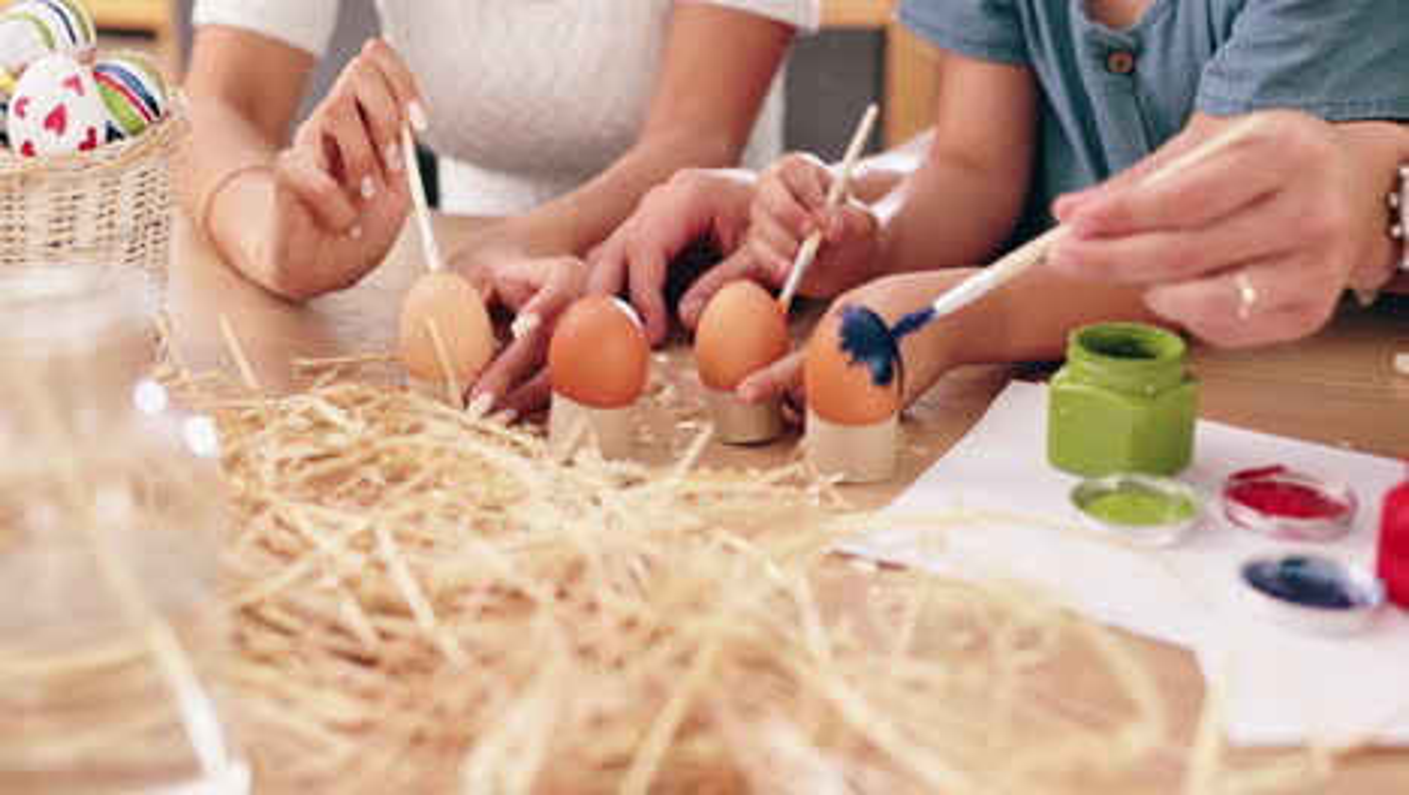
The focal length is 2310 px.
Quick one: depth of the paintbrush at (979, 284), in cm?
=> 97.8 centimeters
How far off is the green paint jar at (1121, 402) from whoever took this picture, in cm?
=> 98.2 centimeters
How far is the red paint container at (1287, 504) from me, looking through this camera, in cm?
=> 95.8 centimeters
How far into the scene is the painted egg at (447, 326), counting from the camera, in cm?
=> 106.3 centimeters
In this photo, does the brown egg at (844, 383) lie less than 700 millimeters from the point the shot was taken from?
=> No
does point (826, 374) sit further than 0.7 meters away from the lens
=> Yes
